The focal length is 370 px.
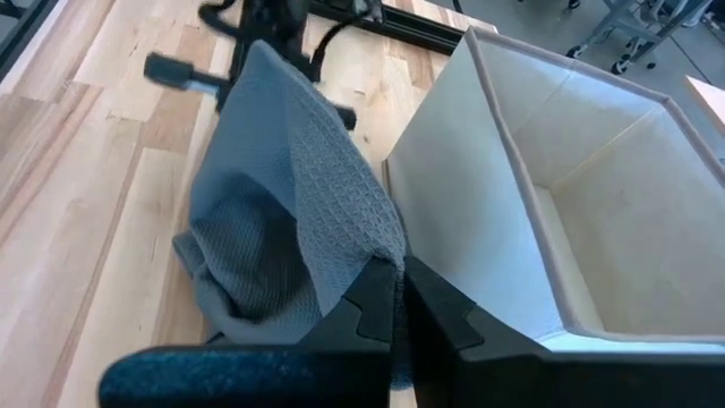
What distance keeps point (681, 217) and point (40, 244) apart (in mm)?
630

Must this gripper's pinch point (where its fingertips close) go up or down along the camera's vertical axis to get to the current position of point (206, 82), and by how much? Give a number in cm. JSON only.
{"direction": "up", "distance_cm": 12.4}

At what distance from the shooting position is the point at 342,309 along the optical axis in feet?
0.23

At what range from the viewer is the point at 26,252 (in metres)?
0.30

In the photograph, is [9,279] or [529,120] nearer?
[9,279]

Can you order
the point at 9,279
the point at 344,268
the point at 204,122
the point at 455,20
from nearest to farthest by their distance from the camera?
the point at 344,268, the point at 9,279, the point at 204,122, the point at 455,20

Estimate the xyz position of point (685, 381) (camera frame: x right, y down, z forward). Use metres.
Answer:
(0.032, 0.017, 0.036)

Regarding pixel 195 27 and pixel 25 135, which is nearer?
pixel 25 135

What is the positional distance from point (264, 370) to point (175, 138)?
1.430 ft

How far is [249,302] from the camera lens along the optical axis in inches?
11.48

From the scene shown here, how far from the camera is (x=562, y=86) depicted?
41.2cm

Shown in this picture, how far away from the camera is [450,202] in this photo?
345 millimetres

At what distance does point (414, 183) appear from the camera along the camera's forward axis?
0.42 m

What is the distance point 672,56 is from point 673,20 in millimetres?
943

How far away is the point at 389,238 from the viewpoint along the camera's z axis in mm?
105

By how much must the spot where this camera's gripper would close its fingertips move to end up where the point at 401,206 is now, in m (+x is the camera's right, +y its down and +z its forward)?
(0.034, -0.018, 0.343)

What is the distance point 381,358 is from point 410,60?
0.69m

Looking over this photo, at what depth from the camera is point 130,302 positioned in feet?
1.02

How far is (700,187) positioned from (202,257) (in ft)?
1.68

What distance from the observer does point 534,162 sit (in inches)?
20.11

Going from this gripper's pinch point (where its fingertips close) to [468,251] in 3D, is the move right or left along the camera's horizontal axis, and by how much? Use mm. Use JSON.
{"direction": "right", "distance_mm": 76}

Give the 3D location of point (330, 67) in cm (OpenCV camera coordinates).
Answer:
(-5.4, -21.4, 57.0)

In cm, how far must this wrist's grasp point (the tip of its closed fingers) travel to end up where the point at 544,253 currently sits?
15.9

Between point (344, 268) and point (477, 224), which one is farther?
point (477, 224)

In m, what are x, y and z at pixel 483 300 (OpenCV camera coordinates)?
(0.090, 0.073, 0.282)

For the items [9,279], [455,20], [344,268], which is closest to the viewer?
[344,268]

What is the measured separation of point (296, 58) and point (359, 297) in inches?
9.60
